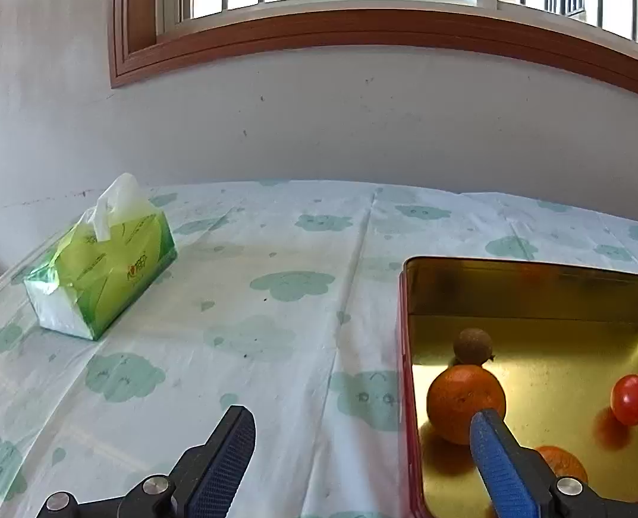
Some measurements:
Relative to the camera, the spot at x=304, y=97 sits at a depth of 604 mm.
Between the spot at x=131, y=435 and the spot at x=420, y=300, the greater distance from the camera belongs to the spot at x=420, y=300.
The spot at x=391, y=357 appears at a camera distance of 220 mm.
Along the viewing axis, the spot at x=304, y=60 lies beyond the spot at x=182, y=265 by 228 mm.
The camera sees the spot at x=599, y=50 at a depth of 402 mm.
